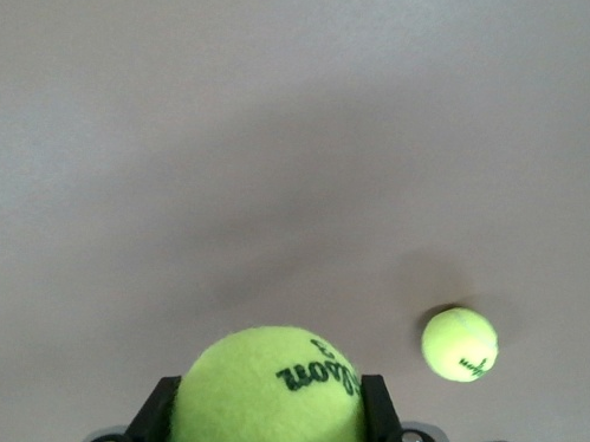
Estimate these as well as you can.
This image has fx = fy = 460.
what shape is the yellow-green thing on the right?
round, a sphere

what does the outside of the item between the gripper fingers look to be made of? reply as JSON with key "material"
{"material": "fuzzy felt"}

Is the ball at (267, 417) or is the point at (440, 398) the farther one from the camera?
the point at (440, 398)

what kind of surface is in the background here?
plain, smooth grey surface

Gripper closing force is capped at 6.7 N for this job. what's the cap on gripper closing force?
The gripper closing force is capped at 6.7 N.

